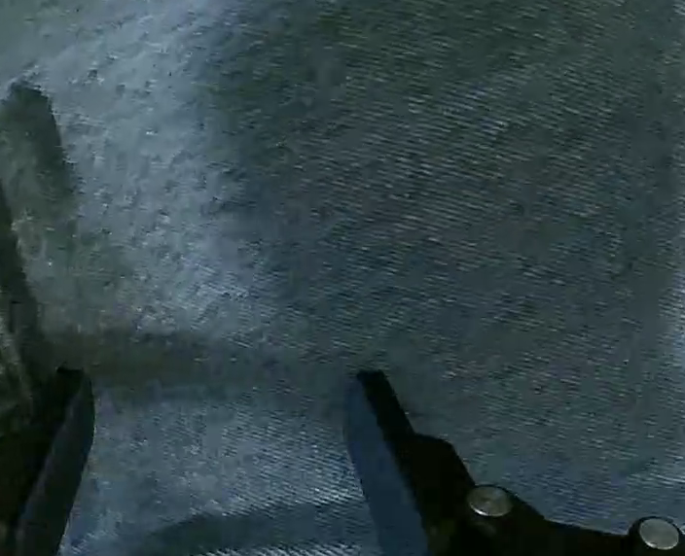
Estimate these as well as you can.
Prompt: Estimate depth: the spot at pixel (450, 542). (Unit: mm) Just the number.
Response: 76

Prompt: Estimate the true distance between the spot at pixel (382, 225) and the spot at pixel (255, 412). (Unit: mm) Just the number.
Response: 43

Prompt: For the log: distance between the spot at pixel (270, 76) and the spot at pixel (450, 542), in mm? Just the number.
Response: 77

